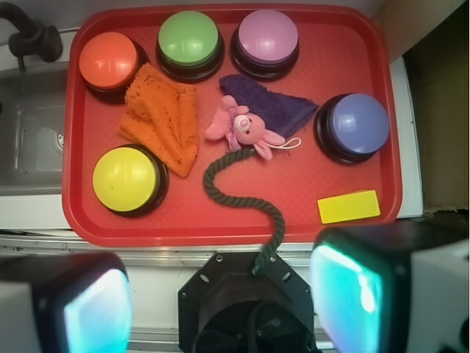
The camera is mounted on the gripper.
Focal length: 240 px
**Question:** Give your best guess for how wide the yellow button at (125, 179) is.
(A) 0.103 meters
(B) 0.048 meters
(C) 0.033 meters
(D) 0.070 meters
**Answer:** D

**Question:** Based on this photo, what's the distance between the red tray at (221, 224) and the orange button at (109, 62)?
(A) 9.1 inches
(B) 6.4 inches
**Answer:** A

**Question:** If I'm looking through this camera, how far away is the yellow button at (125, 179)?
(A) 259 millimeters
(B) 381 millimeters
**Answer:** A

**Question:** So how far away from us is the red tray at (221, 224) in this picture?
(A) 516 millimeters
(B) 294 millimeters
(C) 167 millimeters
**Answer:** B

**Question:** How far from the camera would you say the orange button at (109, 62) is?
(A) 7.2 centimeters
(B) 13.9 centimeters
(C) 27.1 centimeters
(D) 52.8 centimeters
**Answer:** C

